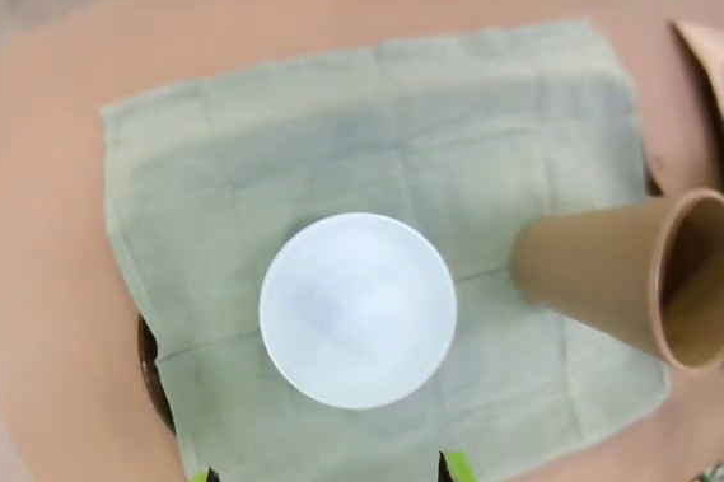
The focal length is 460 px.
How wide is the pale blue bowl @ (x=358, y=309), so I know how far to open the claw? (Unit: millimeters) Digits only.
115
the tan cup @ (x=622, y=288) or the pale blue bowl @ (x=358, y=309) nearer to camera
tan cup
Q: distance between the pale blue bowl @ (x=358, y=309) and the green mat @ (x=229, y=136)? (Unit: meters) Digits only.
0.137
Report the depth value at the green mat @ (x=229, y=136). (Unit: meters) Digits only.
0.277
